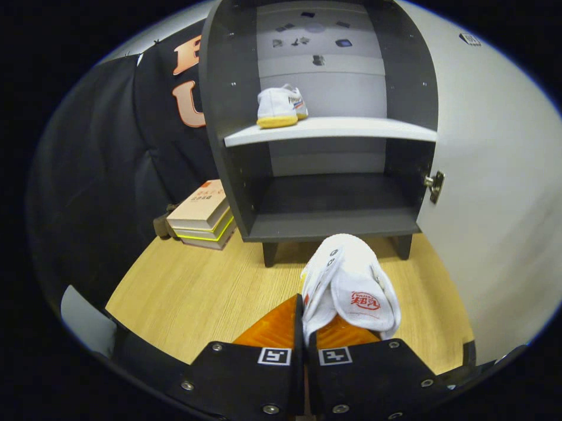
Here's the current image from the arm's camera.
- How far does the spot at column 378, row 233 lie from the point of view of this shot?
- ~30.3 cm
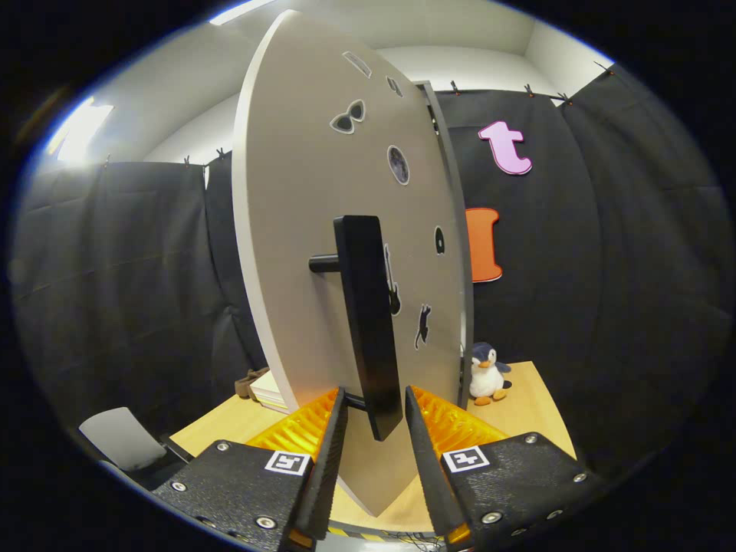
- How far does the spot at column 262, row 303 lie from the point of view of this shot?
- ~11.2 cm
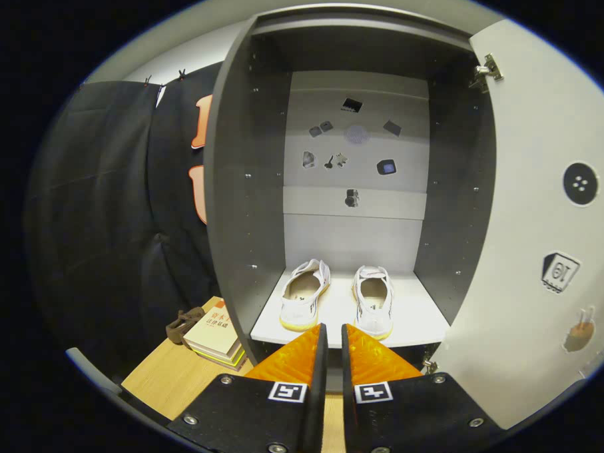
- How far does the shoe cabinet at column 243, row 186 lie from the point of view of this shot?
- ~31.3 cm
